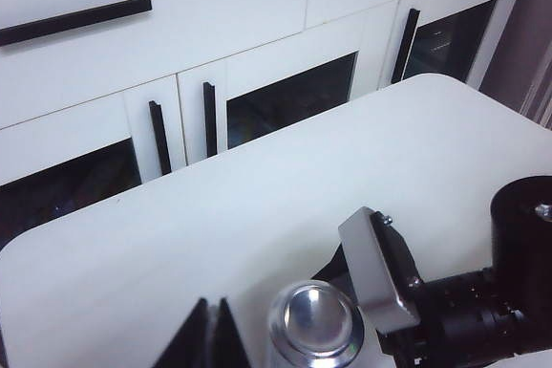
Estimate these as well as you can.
How much reach is still needed along the approach axis to get level with the handle at pixel [22, 32] (millimeters)?
309 mm

gripper to the handle at pixel [22, 32]: go left or go right?
left

